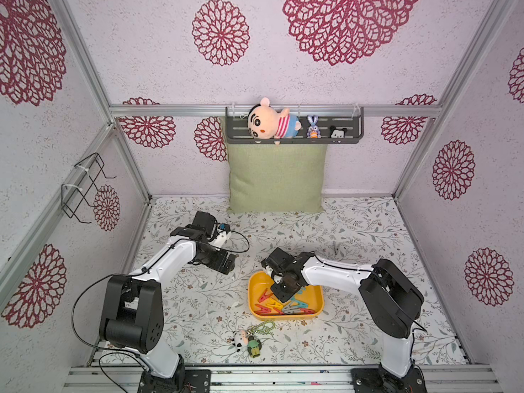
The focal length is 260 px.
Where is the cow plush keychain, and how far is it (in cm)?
(239, 338), 81.7 cm
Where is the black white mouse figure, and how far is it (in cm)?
(337, 135), 93.5 cm
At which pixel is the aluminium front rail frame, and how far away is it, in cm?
(458, 383), 77.7 cm
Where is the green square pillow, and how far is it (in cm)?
(265, 178), 102.7 cm
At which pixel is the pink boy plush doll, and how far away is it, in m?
(265, 122), 0.858 m
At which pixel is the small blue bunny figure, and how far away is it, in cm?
(314, 132), 91.8 cm
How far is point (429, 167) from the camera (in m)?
1.060
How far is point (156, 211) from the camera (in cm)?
118.8
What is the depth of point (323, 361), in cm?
79.8
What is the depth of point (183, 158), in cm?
113.5
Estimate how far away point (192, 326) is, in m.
0.864
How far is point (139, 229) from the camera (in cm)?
117.7
